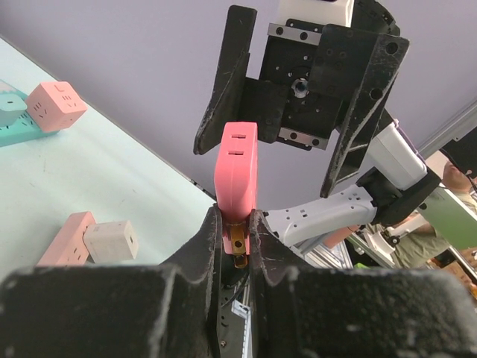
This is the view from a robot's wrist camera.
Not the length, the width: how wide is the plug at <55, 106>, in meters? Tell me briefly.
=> The plug at <55, 106>: about 0.079 m.
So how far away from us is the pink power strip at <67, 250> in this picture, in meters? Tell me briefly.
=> It's about 0.353 m away.
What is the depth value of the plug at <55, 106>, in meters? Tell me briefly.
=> Estimated at 0.460 m.
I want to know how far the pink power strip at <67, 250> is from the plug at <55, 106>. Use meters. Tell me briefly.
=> Best guess: 0.245 m.
